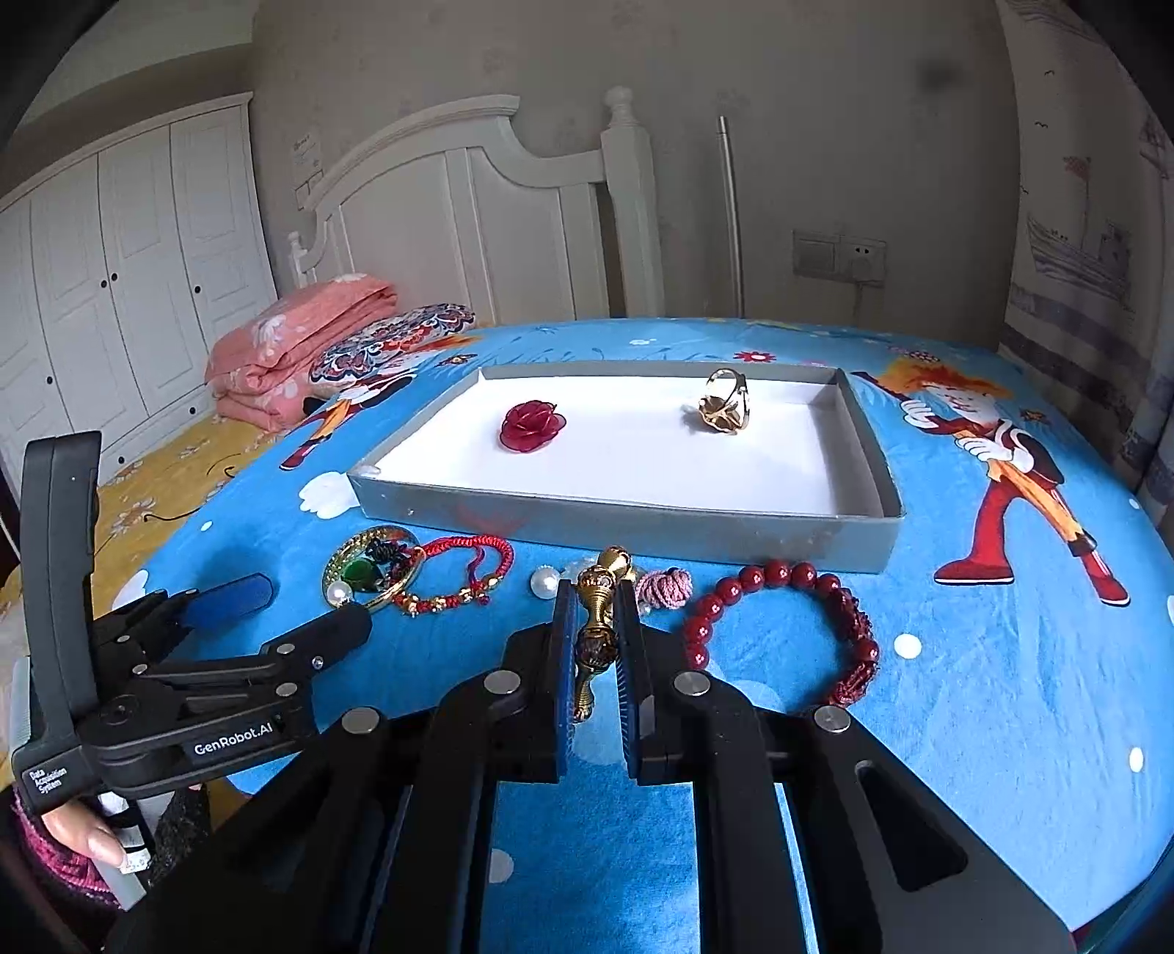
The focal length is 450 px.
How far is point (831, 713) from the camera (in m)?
0.060
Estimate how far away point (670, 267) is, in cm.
83.0
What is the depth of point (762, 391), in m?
0.306
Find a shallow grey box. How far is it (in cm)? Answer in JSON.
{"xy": [850, 544], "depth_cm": 16.6}
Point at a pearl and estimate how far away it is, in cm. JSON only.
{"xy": [544, 581], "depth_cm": 19.2}
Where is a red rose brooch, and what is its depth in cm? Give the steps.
Position in the image: (532, 425)
Endpoints: (503, 445), (554, 406)
Size in the image = sqrt((554 - 503)^2 + (445 - 406)^2) = 64 px
Real size ≈ 4.2 cm
Distance from the camera = focal length * real size / size in the image = 450 * 4.2 / 64 = 29.5 cm
